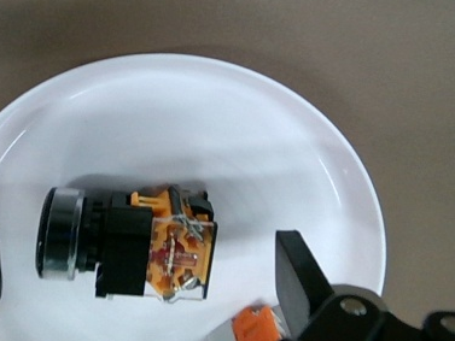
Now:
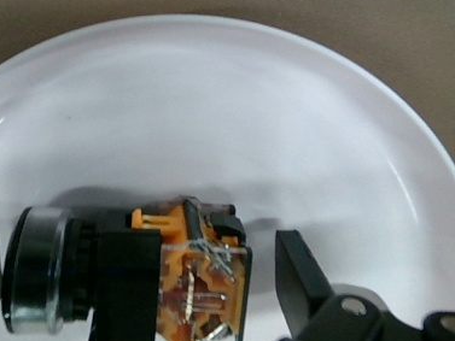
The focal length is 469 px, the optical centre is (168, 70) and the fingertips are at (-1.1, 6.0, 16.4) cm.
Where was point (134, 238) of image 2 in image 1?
[132, 213]
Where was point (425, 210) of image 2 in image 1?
[347, 201]
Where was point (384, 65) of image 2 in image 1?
[322, 93]
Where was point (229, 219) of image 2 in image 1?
[203, 202]
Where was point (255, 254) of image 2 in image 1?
[219, 227]
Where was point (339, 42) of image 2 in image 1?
[290, 75]
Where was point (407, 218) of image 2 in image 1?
[334, 206]
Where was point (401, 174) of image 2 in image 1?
[331, 175]
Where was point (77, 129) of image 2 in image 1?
[90, 130]
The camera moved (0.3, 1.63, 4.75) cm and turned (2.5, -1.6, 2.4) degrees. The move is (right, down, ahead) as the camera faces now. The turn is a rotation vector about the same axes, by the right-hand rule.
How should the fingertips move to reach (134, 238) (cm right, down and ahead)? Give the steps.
Match in image 1: (132, 213)
Lens distortion: small
Without the rotation = (132, 213) rotated by (-2.5, 1.6, -2.4) degrees = (151, 237)
Shift in x = 151 - 134 = 17 px
Pixels from centre = 151 - 168 = -17 px
Depth = (focal length * move right - pixels from centre * move ahead) / shift = (469 * 0.3 - (-17) * 4.75) / 17 = (140.7 - (-80.75)) / 17 = 221.45 / 17 = 13.0 cm
Right of the camera = (x - centre x) * depth / focal length = (134 - 168) * 13.0 / 469 = -0.9 cm
Down from the camera = (y - centre y) * depth / focal length = (238 - 70) * 13.0 / 469 = 4.7 cm
Offset = (right, down, depth) - fingertips = (-0.9, 4.7, 13.0) - (-1.1, 6.0, 16.4) = (0.2, -1.3, -3.4) cm
If I closed now, would that point be between the fingertips? maybe
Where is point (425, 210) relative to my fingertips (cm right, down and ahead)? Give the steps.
Match in image 1: (347, 201)
Lens distortion: small
Without the rotation = (347, 201) rotated by (-2.5, 1.6, -2.4) degrees = (371, 217)
Shift in x = 371 - 425 = -54 px
Pixels from centre = 371 - 168 = 203 px
Depth = (focal length * move right - pixels from centre * move ahead) / shift = (469 * 0.3 - 203 * 4.75) / (-54) = (140.7 - 964.25) / (-54) = -823.55 / (-54) = 15.3 cm
Right of the camera = (x - centre x) * depth / focal length = (425 - 168) * 15.3 / 469 = 8.4 cm
Down from the camera = (y - centre y) * depth / focal length = (210 - 70) * 15.3 / 469 = 4.6 cm
Offset = (right, down, depth) - fingertips = (8.4, 4.6, 15.3) - (-1.1, 6.0, 16.4) = (9.5, -1.4, -1.1) cm
If I closed now, would that point be between the fingertips? no
